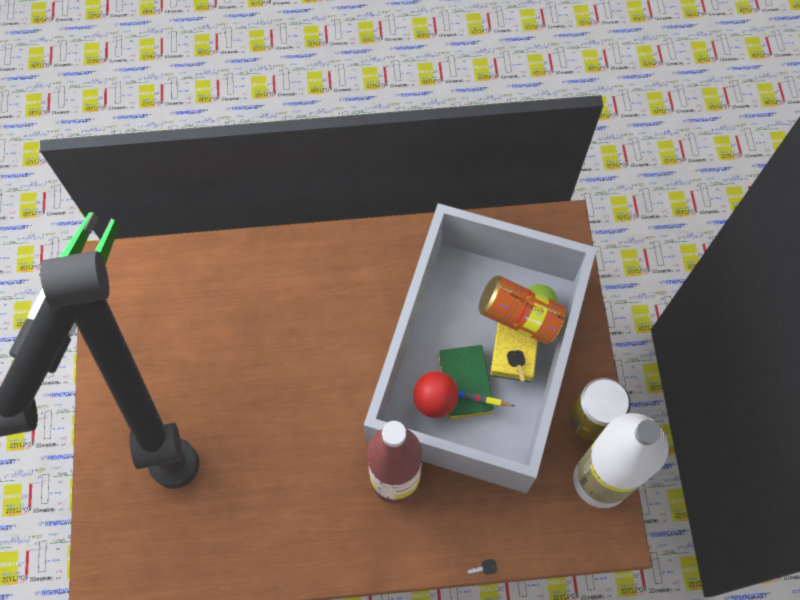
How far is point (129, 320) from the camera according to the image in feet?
5.29

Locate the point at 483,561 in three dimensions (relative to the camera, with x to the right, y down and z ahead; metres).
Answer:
(0.126, 0.394, 1.465)

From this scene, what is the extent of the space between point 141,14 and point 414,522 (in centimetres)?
189.1

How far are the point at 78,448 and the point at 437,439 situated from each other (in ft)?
1.88

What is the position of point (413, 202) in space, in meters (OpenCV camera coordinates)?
(0.025, -0.181, 1.807)

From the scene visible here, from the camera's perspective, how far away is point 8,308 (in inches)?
96.36

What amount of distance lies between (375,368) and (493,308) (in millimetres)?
238

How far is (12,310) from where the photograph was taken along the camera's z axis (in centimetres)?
244.5

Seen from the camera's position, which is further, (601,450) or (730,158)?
(730,158)

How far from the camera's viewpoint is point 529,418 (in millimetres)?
1546

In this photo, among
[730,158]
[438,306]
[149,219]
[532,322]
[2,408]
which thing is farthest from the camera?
[730,158]

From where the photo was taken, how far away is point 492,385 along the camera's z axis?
156.6cm

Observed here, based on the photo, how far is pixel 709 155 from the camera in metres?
2.61

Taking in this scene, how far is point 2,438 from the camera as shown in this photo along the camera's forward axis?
2.33 metres

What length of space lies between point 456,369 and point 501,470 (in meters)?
0.20

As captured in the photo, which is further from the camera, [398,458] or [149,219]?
[149,219]

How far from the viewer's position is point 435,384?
147.2cm

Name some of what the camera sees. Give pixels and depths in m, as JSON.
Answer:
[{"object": "sponge", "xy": [467, 379], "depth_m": 1.544}, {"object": "pencil", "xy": [483, 399], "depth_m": 1.517}]
